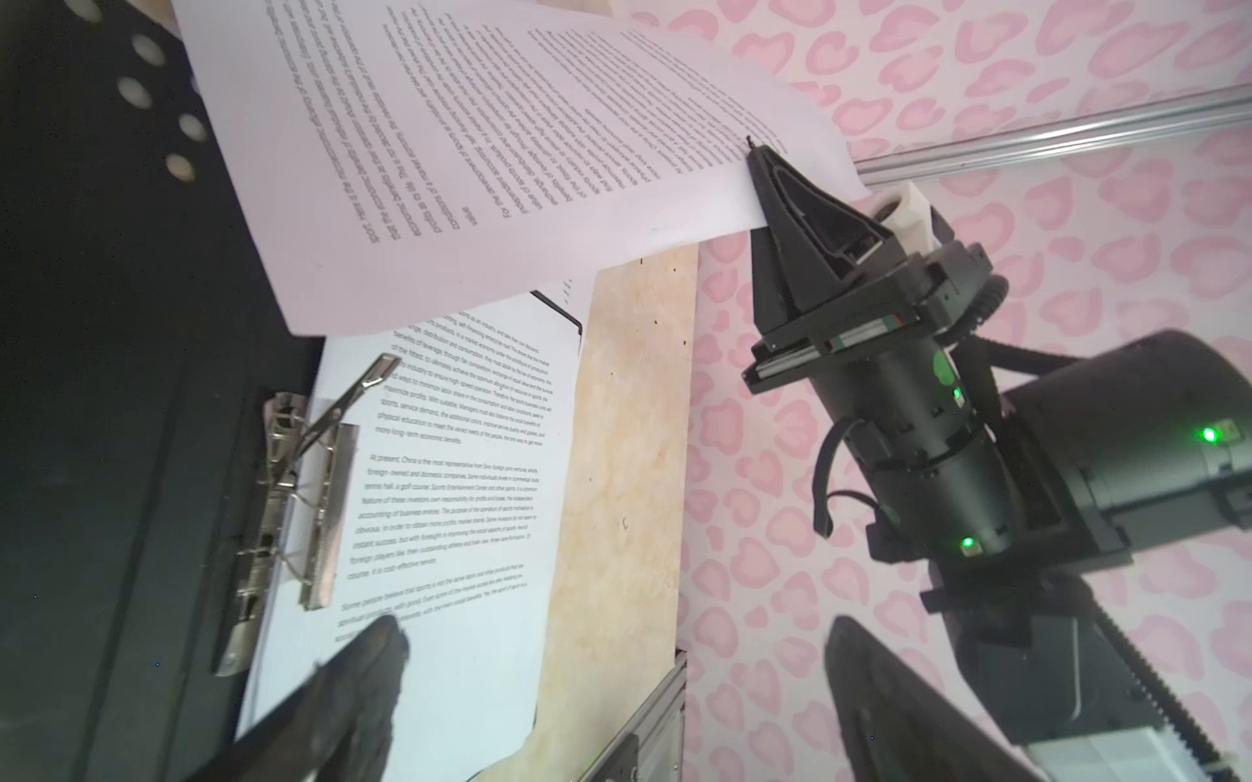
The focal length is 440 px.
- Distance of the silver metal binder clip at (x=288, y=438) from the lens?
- about 17.9 cm
